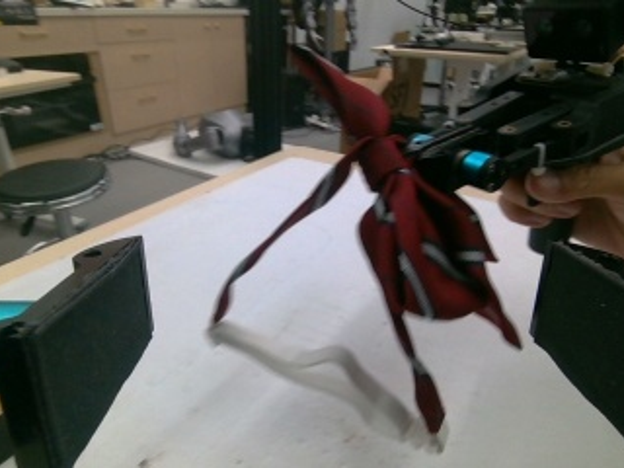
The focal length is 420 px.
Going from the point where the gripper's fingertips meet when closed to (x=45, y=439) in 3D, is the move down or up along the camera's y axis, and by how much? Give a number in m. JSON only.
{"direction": "down", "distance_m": 0.021}

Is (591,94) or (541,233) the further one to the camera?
(541,233)

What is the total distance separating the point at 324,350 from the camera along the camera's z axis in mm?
308

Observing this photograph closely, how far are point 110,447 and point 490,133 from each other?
0.864 feet

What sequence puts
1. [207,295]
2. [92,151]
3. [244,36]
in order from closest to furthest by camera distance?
1. [207,295]
2. [92,151]
3. [244,36]

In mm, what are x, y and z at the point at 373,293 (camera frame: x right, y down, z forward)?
(53, 52, 372)

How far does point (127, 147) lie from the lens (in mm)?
2774

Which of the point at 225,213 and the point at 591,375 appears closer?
the point at 591,375

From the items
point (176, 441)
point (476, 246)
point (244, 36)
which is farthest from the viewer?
point (244, 36)

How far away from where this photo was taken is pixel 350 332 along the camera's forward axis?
32.8 cm

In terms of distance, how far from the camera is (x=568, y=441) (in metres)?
0.250

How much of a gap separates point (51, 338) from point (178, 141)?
267.5 centimetres

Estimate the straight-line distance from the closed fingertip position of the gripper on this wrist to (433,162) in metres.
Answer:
0.098

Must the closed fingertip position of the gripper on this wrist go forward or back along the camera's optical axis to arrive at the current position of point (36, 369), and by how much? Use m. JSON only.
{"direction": "back", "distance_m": 0.060}

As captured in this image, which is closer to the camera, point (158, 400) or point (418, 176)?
point (418, 176)

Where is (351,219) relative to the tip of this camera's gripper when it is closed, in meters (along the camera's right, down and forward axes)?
(0.041, -0.025, 0.386)

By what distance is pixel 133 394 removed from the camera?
267mm

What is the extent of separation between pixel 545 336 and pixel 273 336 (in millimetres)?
247

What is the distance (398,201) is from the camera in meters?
0.175

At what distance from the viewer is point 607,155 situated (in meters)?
0.206

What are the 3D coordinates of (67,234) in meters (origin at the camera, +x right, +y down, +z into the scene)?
(-0.763, 0.003, 1.289)

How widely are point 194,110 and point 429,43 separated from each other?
1.913 metres

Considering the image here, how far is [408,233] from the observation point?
0.172 meters

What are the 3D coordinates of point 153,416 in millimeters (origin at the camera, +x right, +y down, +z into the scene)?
(-97, 112, 255)

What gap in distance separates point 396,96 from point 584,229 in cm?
222.6

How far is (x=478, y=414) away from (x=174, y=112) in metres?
3.217

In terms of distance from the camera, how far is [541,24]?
8.73 inches
